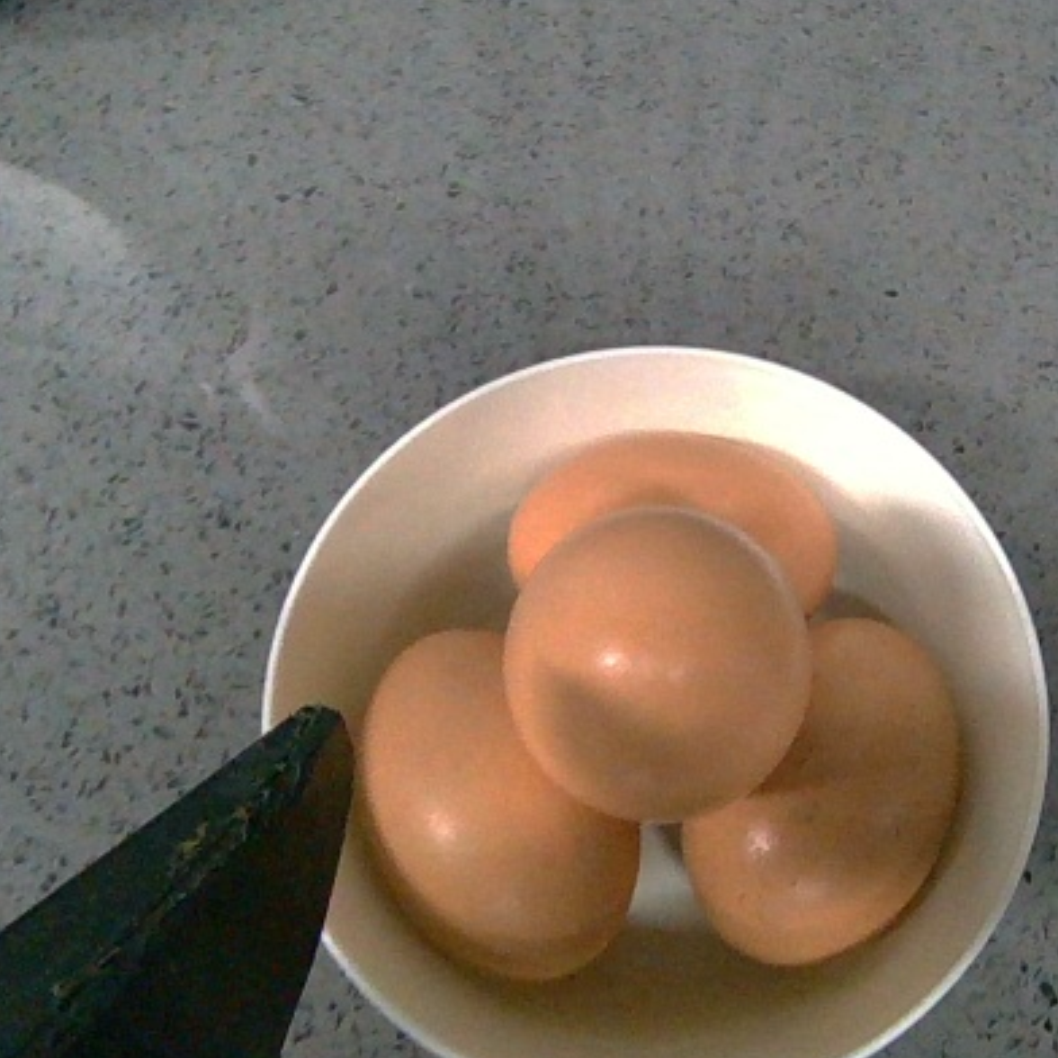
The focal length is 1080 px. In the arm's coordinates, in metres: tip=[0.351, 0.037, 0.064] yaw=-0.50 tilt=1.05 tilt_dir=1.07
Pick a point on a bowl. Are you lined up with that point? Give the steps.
Bowl: pixel (673, 1026)
Where the gripper would land if lowered vertically: (733, 882)
Gap right in the image ≈ -0.008 m
Gap up in the image ≈ -0.019 m
Image right, in the arm's axes = (cos(yaw), sin(yaw)) = (cos(-0.50), sin(-0.50)) = (0.878, -0.479)
Image up, in the arm's axes = (-sin(yaw), cos(yaw)) = (0.479, 0.878)
Move = gap right × image right + gap up × image up = -0.008 × (0.878, -0.479) + (-0.019) × (0.479, 0.878) = (-0.016, -0.013) m
New position = tip + move = (0.351, 0.037) + (-0.016, -0.013) = (0.335, 0.024) m
Distance to move = √((-0.016)² + (-0.013)²) = 0.021 m
Lined up (within 0.02 m)? 0.021 ≥ 0.02, so no
